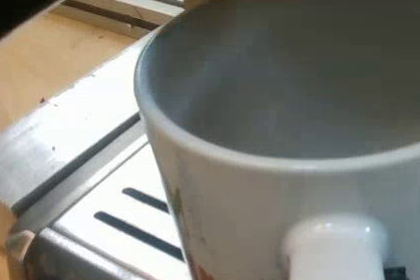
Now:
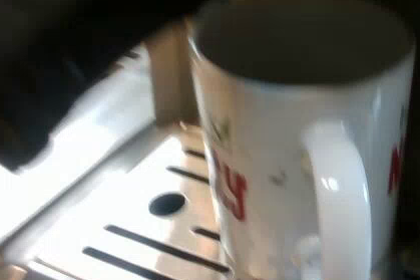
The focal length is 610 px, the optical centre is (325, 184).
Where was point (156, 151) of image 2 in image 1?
hidden
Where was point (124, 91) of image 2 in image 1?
hidden
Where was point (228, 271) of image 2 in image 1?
hidden
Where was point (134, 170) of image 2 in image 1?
hidden
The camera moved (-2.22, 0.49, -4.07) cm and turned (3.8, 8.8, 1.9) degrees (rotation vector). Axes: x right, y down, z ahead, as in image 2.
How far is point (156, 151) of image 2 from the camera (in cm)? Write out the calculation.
In image 1: hidden, so can't triangulate
Estimated depth ≈ 33.9 cm
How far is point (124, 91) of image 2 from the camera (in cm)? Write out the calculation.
In image 1: hidden, so can't triangulate
Estimated depth ≈ 39.2 cm
